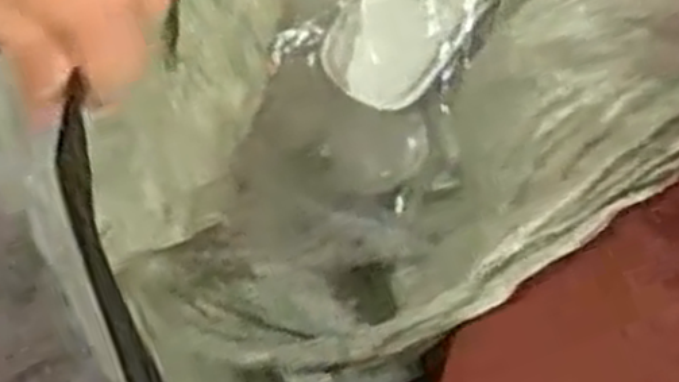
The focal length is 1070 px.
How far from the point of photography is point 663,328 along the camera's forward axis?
23.23 inches

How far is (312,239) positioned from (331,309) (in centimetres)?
4.9

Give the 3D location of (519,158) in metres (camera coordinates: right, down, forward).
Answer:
(0.104, -0.019, 0.613)

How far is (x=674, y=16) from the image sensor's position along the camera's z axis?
0.602 metres

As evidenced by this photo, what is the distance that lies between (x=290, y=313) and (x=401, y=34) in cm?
21.1

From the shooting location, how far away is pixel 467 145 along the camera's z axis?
0.637m

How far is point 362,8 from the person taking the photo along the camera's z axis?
0.738m

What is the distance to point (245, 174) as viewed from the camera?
736mm

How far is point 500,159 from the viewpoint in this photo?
0.617 metres

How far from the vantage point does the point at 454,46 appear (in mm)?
734

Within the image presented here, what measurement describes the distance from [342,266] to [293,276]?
1.36 inches

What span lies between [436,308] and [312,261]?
0.479ft

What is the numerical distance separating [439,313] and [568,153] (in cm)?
11.8

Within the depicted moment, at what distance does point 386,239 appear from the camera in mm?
718

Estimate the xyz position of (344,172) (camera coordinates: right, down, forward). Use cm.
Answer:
(0.4, -1.3, 73.2)

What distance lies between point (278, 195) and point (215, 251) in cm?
5.7

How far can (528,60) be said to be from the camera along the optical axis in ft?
2.027

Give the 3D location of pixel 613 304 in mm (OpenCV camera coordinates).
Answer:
(155, 65, 596)
